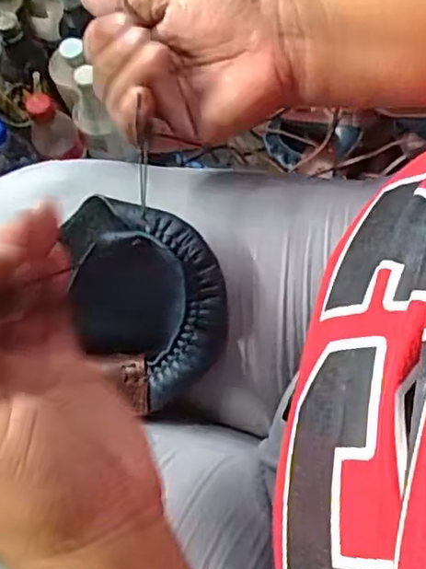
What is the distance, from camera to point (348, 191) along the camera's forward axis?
0.363m

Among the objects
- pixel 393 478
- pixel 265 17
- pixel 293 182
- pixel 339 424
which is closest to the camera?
pixel 393 478

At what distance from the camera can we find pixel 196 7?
0.310 m

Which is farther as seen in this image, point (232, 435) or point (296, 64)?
point (232, 435)

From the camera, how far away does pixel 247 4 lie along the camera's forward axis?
30.6cm

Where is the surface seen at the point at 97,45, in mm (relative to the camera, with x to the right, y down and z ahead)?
(-59, -122, 319)

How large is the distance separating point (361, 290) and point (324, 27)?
152mm

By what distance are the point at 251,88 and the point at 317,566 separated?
0.722ft

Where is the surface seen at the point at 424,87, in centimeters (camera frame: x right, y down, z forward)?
(10.8, -10.0, 31.2)

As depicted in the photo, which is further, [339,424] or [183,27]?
[183,27]

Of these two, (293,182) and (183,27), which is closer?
(183,27)

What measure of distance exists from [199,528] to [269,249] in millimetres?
143

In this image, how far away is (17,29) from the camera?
2.471ft

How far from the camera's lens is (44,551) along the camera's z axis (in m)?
0.196

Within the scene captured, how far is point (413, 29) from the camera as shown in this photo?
11.71 inches

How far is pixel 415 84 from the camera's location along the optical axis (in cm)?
31.1

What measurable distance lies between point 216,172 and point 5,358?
0.188 metres

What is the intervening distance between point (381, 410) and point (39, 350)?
13.8cm

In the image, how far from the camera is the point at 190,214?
0.347 m

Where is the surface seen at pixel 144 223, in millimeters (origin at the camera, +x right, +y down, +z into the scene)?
(-34, -30, 310)

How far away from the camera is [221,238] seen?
0.338m

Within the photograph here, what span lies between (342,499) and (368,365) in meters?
0.045

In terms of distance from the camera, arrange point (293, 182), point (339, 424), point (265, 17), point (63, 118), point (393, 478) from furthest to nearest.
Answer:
point (63, 118) > point (293, 182) > point (265, 17) > point (339, 424) > point (393, 478)
